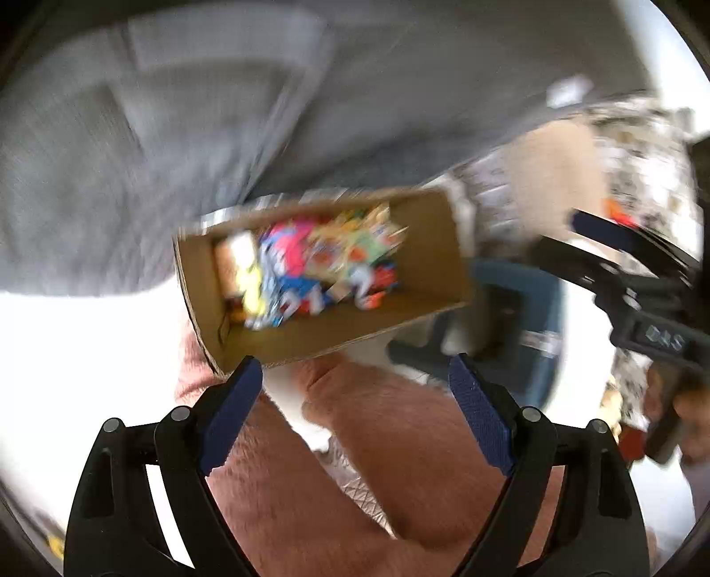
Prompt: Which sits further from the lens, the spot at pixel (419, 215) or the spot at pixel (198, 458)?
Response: spot at pixel (419, 215)

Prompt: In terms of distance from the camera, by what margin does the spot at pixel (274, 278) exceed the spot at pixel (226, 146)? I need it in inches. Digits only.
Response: 12.9

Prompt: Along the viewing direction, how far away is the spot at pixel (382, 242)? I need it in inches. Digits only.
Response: 21.1

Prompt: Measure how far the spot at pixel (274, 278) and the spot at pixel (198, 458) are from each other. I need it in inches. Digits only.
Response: 17.7

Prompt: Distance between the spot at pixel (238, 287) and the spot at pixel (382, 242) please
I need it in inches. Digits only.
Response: 11.4

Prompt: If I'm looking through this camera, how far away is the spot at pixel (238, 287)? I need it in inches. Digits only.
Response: 18.6

